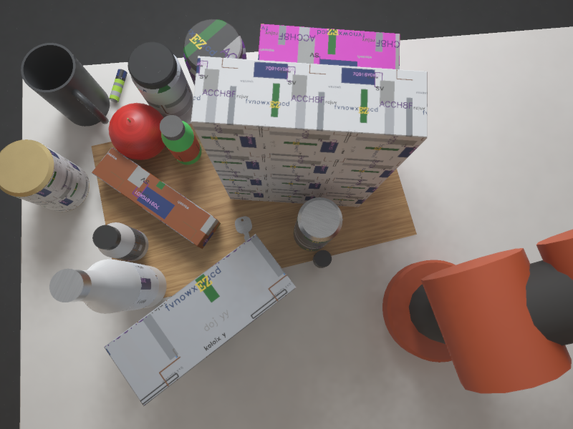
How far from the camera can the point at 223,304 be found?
1.298 ft

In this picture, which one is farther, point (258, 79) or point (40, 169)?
point (40, 169)

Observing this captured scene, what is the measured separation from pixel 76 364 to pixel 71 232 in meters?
0.187

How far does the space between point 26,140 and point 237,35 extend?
29.6 centimetres

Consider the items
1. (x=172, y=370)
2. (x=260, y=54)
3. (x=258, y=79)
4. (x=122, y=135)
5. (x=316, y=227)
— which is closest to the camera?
(x=258, y=79)

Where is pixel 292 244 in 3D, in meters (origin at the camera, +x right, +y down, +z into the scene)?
(0.009, 0.045, 0.620)

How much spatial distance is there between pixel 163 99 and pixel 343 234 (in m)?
0.319

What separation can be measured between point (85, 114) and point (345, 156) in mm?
414

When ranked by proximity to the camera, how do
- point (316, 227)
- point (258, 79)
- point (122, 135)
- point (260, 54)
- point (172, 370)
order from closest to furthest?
point (258, 79) < point (172, 370) < point (260, 54) < point (316, 227) < point (122, 135)

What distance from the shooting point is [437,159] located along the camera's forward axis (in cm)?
64.9

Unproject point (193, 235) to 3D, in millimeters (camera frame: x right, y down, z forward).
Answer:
(-128, 29, 577)

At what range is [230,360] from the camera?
1.938ft

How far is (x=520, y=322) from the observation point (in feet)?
1.253

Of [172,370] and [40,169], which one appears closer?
[172,370]

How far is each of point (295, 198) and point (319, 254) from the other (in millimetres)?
85

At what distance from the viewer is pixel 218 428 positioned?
22.64 inches

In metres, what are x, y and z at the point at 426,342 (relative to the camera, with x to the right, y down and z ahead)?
(0.188, 0.173, 0.567)

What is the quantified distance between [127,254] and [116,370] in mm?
171

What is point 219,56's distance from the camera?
1.730ft

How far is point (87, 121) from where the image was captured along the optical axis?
2.073 feet

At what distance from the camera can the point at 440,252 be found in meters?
0.624

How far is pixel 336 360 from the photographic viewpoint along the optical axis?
594 mm

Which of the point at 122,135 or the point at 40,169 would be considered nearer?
the point at 40,169
